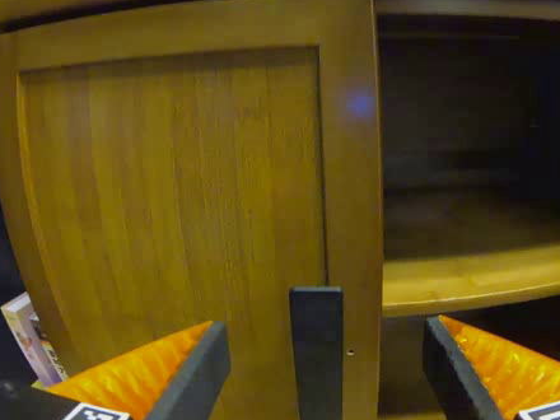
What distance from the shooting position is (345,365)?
0.285 metres

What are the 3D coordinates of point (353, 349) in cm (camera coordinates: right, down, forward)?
(4.9, 11.7, 27.9)

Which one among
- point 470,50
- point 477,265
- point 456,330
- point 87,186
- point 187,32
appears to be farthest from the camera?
point 470,50

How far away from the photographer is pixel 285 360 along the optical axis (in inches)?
11.63

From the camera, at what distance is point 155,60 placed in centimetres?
22.8

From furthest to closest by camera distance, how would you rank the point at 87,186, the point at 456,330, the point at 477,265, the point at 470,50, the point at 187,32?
the point at 470,50, the point at 477,265, the point at 87,186, the point at 187,32, the point at 456,330

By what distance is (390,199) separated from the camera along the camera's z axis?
1.659 ft

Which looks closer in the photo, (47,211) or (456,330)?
(456,330)

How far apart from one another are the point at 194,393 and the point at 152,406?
0.022 metres

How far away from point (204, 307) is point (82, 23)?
0.776ft

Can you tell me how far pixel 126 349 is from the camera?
0.314 metres

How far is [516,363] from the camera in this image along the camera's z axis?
106mm

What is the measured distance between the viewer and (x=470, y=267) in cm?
29.8

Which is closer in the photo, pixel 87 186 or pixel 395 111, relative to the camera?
pixel 87 186

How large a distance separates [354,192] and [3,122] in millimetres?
262

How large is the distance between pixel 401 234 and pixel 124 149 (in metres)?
0.267

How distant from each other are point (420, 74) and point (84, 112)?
1.477ft

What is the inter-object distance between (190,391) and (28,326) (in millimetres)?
524

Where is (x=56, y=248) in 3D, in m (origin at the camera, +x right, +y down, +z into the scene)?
(-0.175, 0.042, 0.286)

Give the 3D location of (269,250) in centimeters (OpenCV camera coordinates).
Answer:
(-0.7, 3.0, 26.3)

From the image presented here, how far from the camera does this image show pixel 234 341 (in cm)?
29.5

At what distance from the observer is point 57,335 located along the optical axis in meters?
0.316

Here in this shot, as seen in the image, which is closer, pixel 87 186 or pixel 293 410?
pixel 87 186
